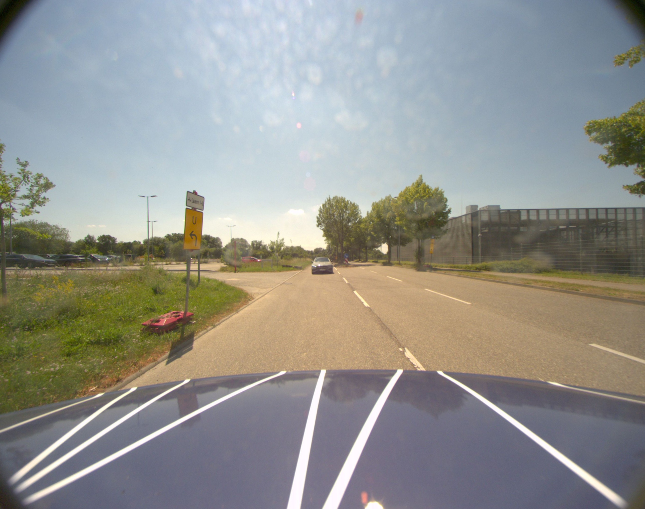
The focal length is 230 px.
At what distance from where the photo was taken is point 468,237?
32.5 metres

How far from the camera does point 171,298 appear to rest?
24.9 feet

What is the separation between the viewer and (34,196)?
4795 millimetres

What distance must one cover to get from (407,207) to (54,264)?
3486cm

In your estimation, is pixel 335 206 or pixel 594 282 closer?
pixel 594 282

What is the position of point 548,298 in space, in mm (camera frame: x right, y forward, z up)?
(7439, 7499, -1366)

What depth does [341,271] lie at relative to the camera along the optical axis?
2209 cm

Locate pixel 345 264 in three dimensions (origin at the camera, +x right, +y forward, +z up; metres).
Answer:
(3.30, 35.10, -1.09)

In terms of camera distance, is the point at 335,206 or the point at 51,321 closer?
the point at 51,321

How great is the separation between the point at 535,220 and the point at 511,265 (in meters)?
20.5

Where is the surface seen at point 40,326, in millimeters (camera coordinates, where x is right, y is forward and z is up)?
(-5504, 4399, -1345)

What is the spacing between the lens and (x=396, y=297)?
335 inches

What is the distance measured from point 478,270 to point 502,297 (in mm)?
12611

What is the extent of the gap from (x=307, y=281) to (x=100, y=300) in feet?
32.4

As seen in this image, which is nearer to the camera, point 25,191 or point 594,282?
point 25,191

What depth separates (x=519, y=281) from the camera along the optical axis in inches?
407

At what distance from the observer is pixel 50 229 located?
4799 cm

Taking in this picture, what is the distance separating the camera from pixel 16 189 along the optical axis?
4254mm

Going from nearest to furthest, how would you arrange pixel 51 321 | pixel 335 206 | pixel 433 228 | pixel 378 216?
pixel 51 321
pixel 433 228
pixel 378 216
pixel 335 206

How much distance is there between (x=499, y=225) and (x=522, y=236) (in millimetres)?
3382

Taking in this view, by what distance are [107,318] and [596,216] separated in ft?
157

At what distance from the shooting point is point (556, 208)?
29.6 meters

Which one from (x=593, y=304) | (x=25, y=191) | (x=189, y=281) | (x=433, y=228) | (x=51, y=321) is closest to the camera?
(x=51, y=321)
